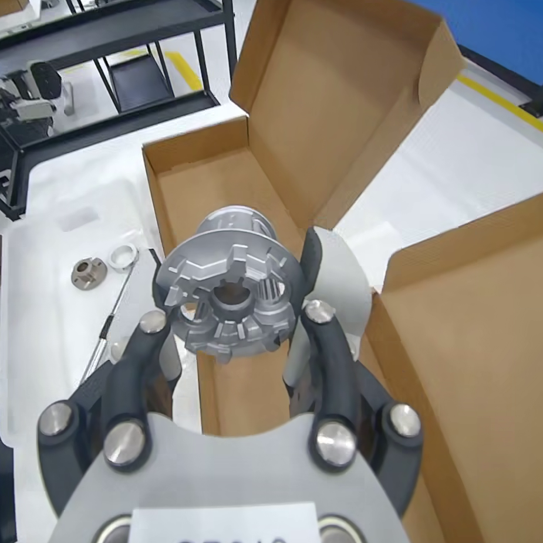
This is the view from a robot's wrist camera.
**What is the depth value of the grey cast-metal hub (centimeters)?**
around 10 cm

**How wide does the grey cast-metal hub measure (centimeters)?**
around 5 cm

